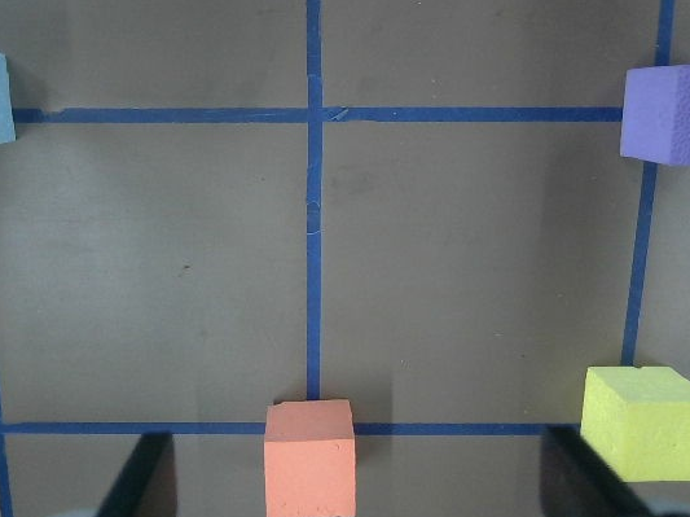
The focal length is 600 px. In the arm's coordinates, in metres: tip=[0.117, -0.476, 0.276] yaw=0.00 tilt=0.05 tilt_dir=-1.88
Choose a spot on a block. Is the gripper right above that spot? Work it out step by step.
Block: at (308, 438)
Where the gripper would land: (332, 252)
Gap right in the image ~ -0.019 m
Gap up in the image ~ -0.118 m
Image right, in the arm's axes = (cos(yaw), sin(yaw)) = (cos(0.00), sin(0.00)) = (1.000, 0.000)
Image up, in the arm's axes = (-sin(yaw), cos(yaw)) = (0.000, 1.000)
Move = gap right * image right + gap up * image up = -0.019 * (1.000, 0.000) + (-0.118) * (0.000, 1.000) = (-0.019, -0.118) m
New position = tip + move = (0.117, -0.476) + (-0.019, -0.118) = (0.098, -0.594) m
Distance to move = sqrt((-0.019)**2 + (-0.118)**2) = 0.120 m
Lined up (within 0.02 m)? 0.120 >= 0.02, so no
